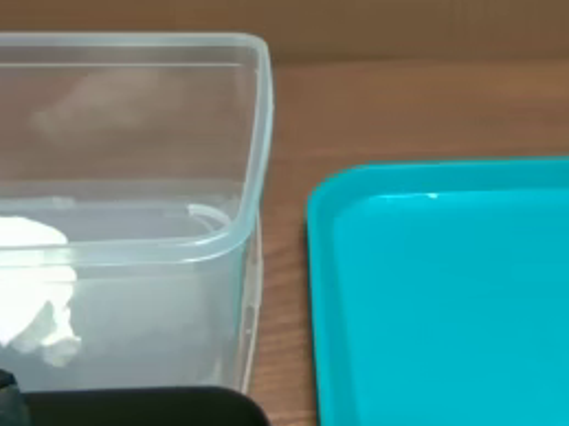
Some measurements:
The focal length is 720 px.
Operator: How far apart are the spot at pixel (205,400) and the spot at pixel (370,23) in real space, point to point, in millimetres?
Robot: Straight line: 414 millimetres.
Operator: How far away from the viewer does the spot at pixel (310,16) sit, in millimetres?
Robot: Approximately 584 millimetres.
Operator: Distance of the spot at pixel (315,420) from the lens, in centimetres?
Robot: Approximately 30.3 centimetres.
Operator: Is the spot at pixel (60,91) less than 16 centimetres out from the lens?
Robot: No
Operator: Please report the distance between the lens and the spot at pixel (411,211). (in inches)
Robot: 16.3 inches from the camera.
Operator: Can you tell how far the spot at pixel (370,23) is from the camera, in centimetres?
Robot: It's about 58.8 centimetres away.
